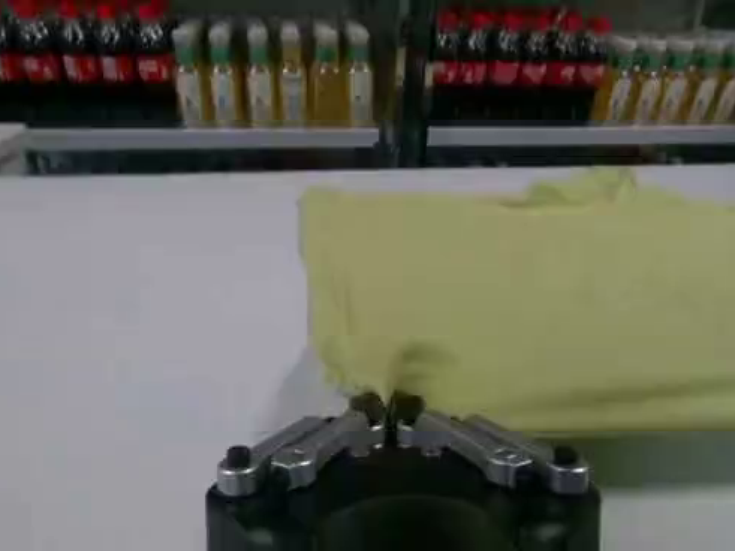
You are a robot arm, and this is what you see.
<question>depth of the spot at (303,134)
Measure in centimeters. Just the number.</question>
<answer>107.3</answer>
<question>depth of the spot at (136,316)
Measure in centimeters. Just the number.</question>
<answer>33.9</answer>
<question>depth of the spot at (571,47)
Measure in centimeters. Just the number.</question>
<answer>111.8</answer>
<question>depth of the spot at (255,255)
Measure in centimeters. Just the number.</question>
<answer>42.7</answer>
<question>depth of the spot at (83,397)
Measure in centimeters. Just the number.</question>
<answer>27.0</answer>
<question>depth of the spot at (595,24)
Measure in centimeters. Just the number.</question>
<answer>112.4</answer>
